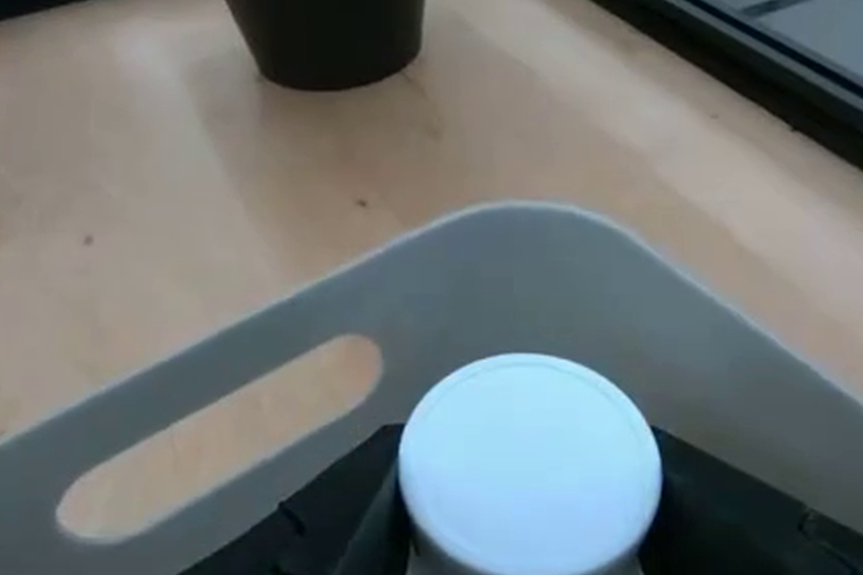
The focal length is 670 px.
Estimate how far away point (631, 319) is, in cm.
11.7
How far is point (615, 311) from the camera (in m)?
0.12
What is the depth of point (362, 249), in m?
0.23
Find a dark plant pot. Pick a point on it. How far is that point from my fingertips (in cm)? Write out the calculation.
Where the fingertips would meet: at (513, 451), depth ≈ 10.9 cm
Dark plant pot: at (327, 17), depth ≈ 27.0 cm
Ahead = object depth - fingertip depth = 27.0 - 10.9 = 16.1 cm
Right of the fingertips ≈ -6.0 cm
Down from the fingertips ≈ -14.9 cm
Straight-line distance = √(ahead² + right² + down²) = √(16.1² + (-6.0)² + (-14.9)²) = 22.7 cm
